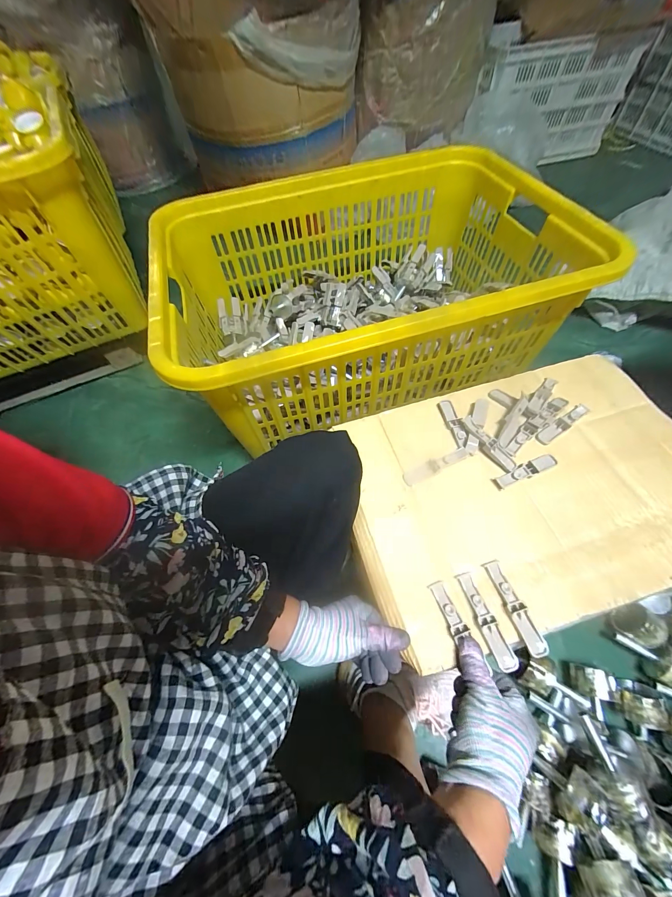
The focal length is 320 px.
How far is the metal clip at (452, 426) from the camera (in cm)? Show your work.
Edges: (441, 400), (465, 445)
Physical size ≈ 7.9 cm
Size in the image = sqrt((465 - 441)^2 + (445 - 400)^2) = 51 px
Distance = focal length * physical size / size in the image = 320 * 7.9 / 51 = 49.6 cm
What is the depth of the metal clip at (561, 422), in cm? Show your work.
Edges: (537, 442), (585, 407)
Physical size ≈ 9.1 cm
Size in the image = sqrt((585 - 537)^2 + (442 - 407)^2) = 59 px
Distance = focal length * physical size / size in the image = 320 * 9.1 / 59 = 49.4 cm
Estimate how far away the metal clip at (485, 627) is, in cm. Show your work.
Edges: (461, 574), (513, 672)
Physical size ≈ 12.7 cm
Size in the image = sqrt((513 - 461)^2 + (672 - 574)^2) = 111 px
Distance = focal length * physical size / size in the image = 320 * 12.7 / 111 = 36.6 cm
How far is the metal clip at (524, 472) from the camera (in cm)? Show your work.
Edges: (494, 484), (555, 458)
Physical size ≈ 9.5 cm
Size in the image = sqrt((555 - 494)^2 + (484 - 458)^2) = 66 px
Distance = focal length * physical size / size in the image = 320 * 9.5 / 66 = 46.1 cm
